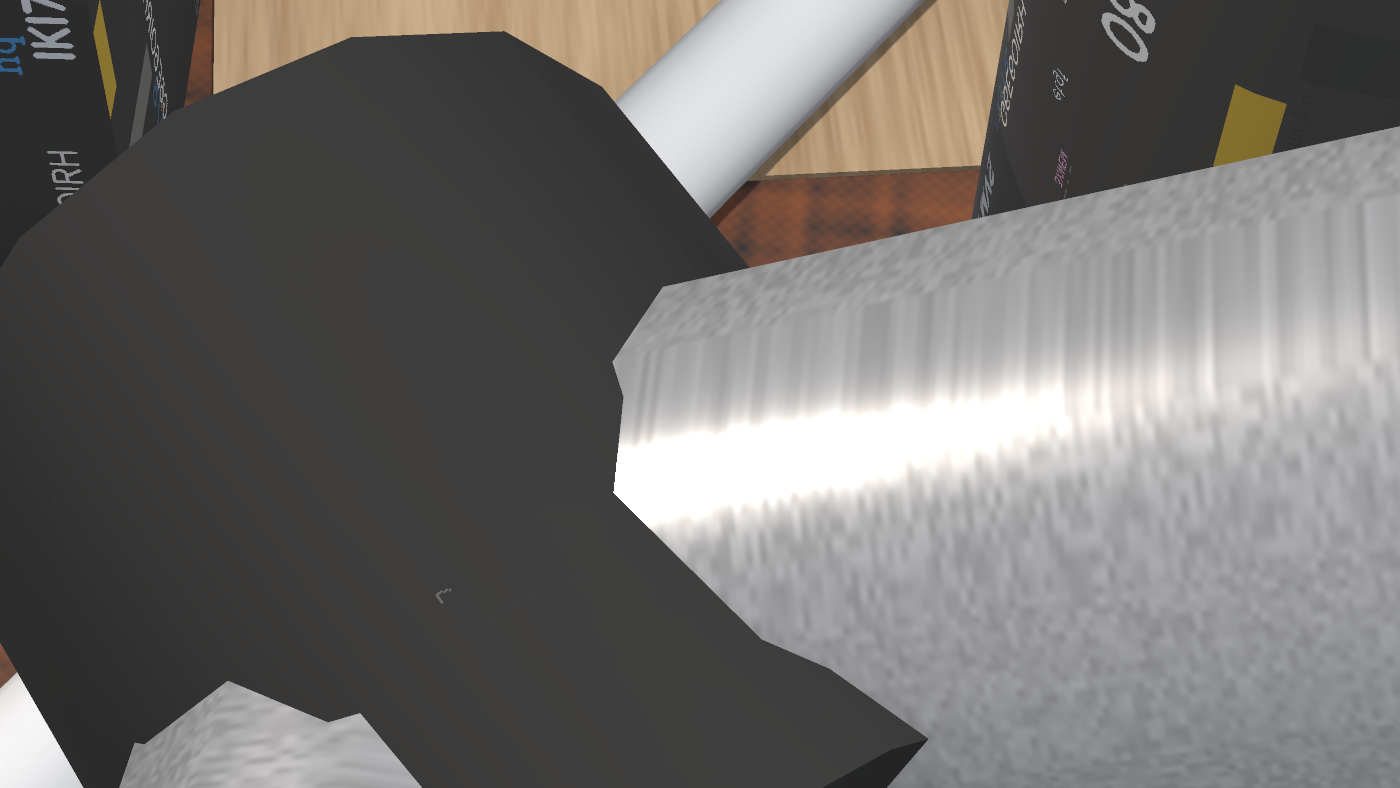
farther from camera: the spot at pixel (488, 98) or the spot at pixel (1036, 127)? The spot at pixel (1036, 127) is further away.
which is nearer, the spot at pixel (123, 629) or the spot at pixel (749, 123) The spot at pixel (123, 629), it seems.
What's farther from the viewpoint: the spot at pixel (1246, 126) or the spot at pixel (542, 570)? It would be the spot at pixel (1246, 126).
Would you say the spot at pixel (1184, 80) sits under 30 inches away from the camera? Yes
